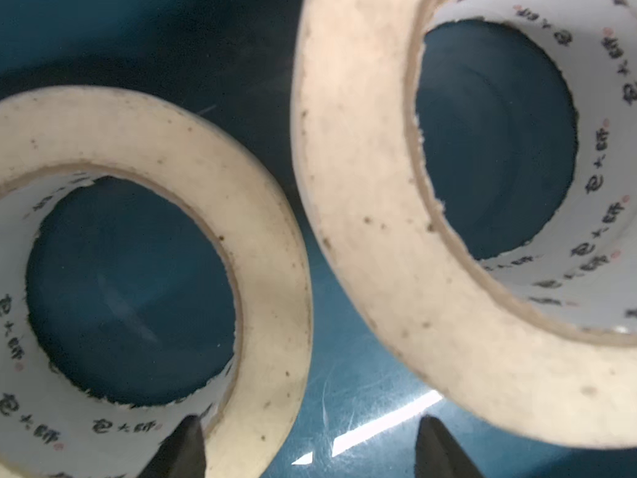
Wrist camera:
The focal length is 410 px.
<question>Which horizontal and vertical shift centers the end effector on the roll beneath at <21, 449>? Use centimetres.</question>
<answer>Left: 7.9 cm, then down: 2.0 cm</answer>
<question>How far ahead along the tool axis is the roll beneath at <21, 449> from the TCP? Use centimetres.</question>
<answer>1.1 cm</answer>
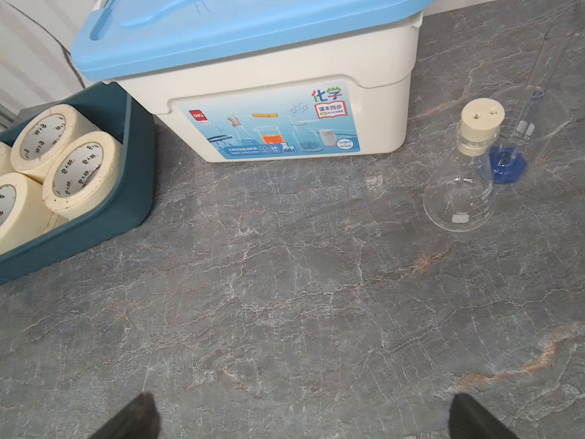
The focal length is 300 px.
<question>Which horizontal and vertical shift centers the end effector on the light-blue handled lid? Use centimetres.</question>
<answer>Left: 12.8 cm, then up: 12.7 cm</answer>
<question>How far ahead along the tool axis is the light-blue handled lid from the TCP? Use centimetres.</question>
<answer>24.1 cm</answer>
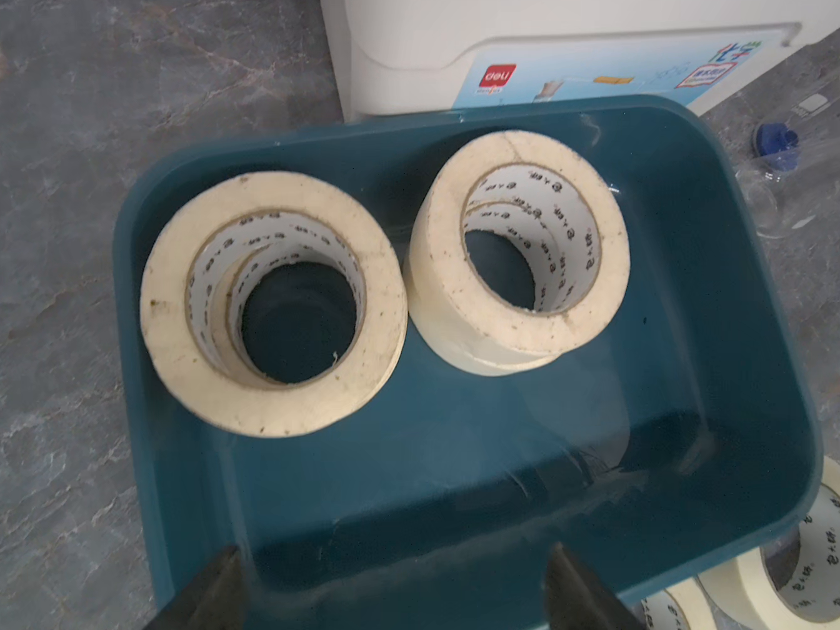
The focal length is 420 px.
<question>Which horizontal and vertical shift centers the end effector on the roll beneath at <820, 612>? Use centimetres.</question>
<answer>Right: 27.3 cm, then down: 18.2 cm</answer>
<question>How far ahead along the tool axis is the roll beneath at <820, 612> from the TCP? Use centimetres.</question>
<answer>9.8 cm</answer>
